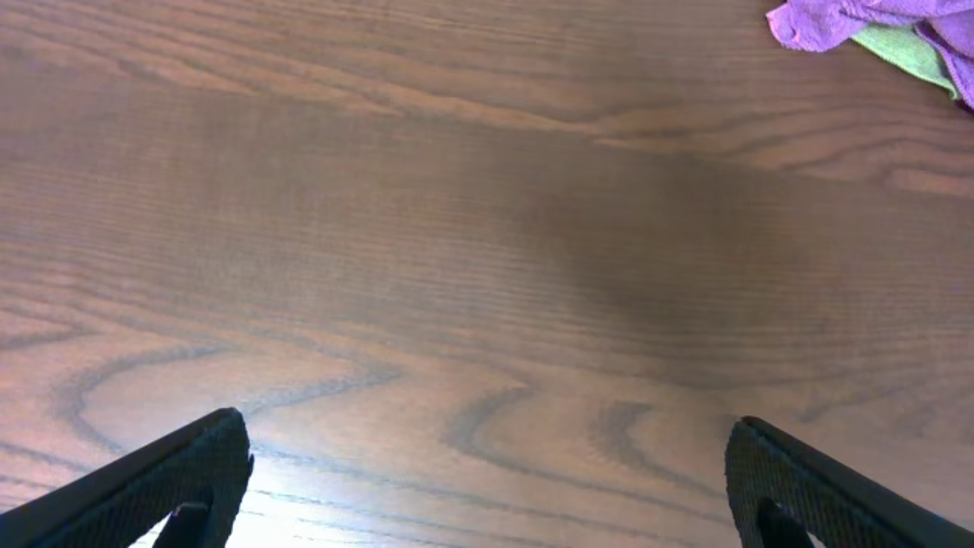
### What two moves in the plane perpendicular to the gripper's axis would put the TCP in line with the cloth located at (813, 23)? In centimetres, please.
25 centimeters to the right and 9 centimeters up

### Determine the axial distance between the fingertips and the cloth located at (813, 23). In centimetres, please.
35 centimeters

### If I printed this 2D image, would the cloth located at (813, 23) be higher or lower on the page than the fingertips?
higher

